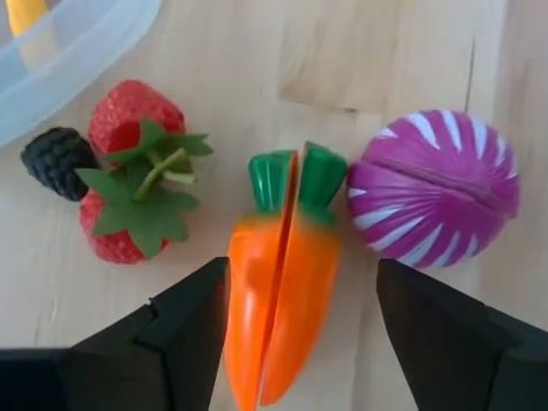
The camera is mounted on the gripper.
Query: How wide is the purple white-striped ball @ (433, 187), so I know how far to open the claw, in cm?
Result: Best guess: 5.2 centimetres.
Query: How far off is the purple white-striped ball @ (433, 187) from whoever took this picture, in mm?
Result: I'd estimate 108 millimetres.
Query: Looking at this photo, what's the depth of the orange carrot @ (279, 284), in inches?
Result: The orange carrot @ (279, 284) sits about 4.5 inches away.
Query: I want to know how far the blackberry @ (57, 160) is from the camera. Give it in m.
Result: It's roughly 0.126 metres from the lens.
